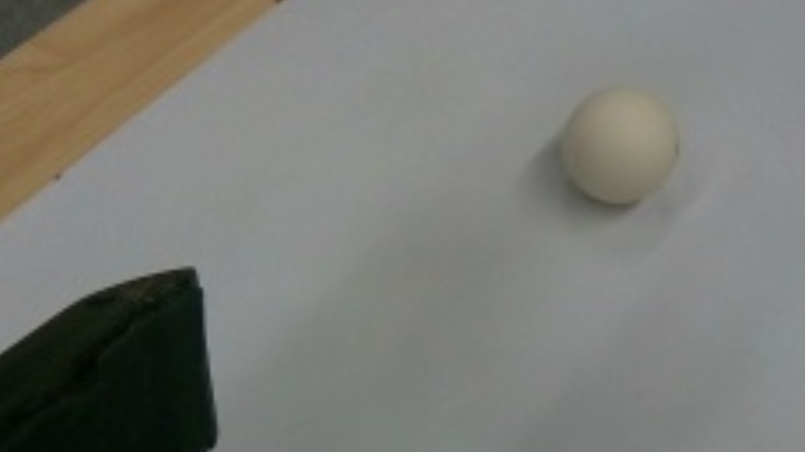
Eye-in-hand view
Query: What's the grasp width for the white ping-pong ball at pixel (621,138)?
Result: 1.5 inches or so.
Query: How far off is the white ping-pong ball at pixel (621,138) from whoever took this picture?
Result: Looks like 9.8 inches.
